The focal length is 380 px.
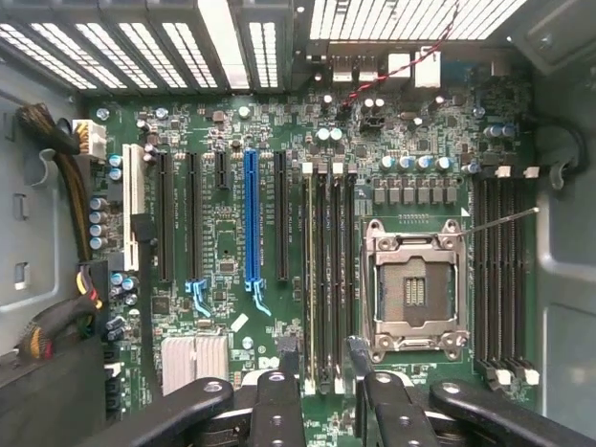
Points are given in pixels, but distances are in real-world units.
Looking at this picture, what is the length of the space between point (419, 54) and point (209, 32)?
136 mm

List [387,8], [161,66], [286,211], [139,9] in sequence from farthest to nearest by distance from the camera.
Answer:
[286,211] > [161,66] > [387,8] > [139,9]

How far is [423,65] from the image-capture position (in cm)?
24.4

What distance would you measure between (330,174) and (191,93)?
11.4 centimetres

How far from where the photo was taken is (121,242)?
0.877 feet

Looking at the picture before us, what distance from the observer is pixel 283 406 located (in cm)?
9.0

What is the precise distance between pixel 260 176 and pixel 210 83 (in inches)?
2.75

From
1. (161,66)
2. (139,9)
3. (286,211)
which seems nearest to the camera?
(139,9)

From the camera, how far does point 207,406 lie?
0.291 ft

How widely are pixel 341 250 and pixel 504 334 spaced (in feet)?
0.44

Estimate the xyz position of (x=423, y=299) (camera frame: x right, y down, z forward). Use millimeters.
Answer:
(90, 55, 271)

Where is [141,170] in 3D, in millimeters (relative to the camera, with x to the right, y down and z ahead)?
(-109, -37, 261)

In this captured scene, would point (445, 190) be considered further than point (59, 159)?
Yes

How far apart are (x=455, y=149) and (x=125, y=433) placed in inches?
10.49

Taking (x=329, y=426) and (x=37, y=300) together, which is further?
(x=329, y=426)

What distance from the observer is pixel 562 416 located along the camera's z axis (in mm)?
254

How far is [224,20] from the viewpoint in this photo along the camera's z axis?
0.577ft

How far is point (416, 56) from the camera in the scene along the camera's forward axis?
0.24 metres

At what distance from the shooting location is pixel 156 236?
0.27m

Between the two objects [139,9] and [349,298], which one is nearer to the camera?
[139,9]

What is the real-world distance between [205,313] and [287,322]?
58 millimetres

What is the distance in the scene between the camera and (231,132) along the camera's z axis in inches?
10.62

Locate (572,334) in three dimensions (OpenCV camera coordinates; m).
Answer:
(0.180, 0.073, 0.243)
